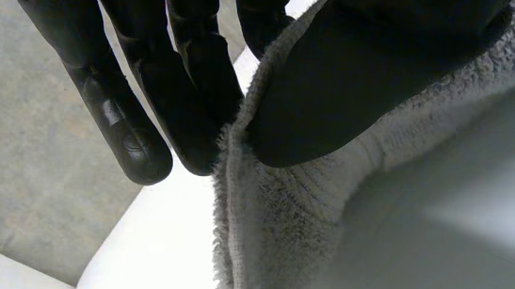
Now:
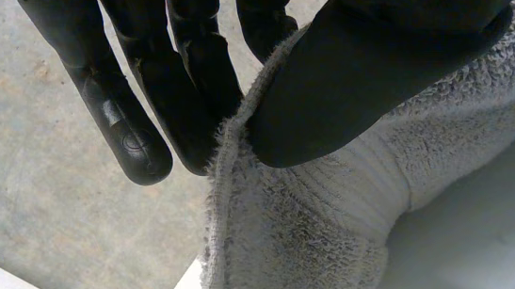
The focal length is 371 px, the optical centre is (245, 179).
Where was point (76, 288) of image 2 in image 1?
[1, 234]
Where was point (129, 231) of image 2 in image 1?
[58, 174]
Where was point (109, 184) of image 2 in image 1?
[33, 123]
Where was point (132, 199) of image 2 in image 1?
[59, 139]
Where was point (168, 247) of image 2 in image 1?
[101, 191]
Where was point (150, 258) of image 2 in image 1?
[82, 202]
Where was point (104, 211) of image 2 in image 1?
[29, 152]
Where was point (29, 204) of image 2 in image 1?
out of view
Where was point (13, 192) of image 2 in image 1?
out of view
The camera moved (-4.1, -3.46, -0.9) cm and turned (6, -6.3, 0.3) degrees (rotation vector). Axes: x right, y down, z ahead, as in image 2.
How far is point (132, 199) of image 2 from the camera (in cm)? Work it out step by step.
Same point in image 1: (59, 139)
Lens distortion: small
With the camera's turn undone = (59, 139) rotated by (-6, 6.3, -0.3) degrees = (108, 180)
Disparity in x = 108 - 132 = -24 px
Pixels from centre = 108 - 245 = -137 px
Depth = (focal length * move right - pixels from centre * move ahead) / disparity = (371 * (-4.1) - (-137) * (-0.9)) / (-24) = (-1521.1 - 123.3) / (-24) = -1644.4 / (-24) = 68.5 cm
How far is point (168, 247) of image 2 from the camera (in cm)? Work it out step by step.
Same point in image 1: (101, 191)
Lens distortion: small
With the camera's turn undone = (101, 191) rotated by (-6, 6.3, -0.3) degrees = (145, 230)
Disparity in x = 145 - 168 = -23 px
Pixels from centre = 145 - 245 = -100 px
Depth = (focal length * move right - pixels from centre * move ahead) / disparity = (371 * (-4.1) - (-100) * (-0.9)) / (-23) = (-1521.1 - 90) / (-23) = -1611.1 / (-23) = 70.0 cm
